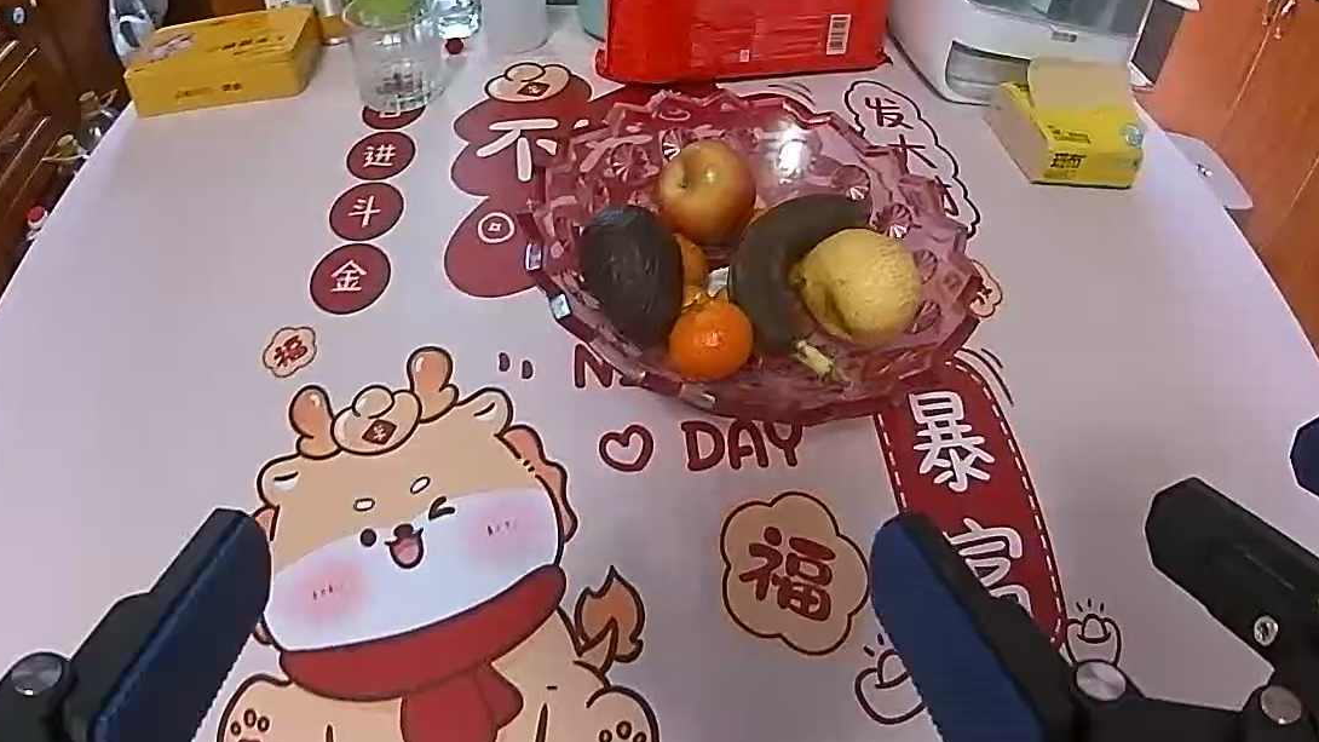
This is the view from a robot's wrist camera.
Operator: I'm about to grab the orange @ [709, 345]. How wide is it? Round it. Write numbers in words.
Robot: Five centimetres.
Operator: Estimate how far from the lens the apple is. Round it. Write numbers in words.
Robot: Forty-four centimetres.
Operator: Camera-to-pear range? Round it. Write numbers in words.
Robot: Thirty-eight centimetres.
